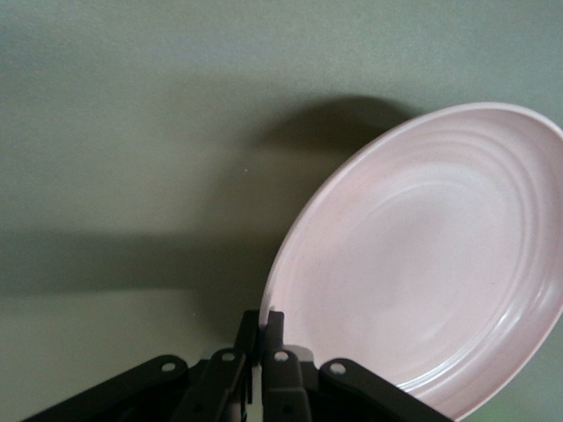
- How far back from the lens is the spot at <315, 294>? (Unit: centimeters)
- 17.6 centimeters
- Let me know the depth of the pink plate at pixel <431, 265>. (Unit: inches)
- 7.8 inches
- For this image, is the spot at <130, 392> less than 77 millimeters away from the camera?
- no
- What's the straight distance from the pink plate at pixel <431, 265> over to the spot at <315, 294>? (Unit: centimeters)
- 7.4 centimeters
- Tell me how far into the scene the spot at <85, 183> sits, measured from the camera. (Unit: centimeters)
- 16.3 centimeters
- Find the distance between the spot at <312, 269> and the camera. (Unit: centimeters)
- 17.0 centimeters
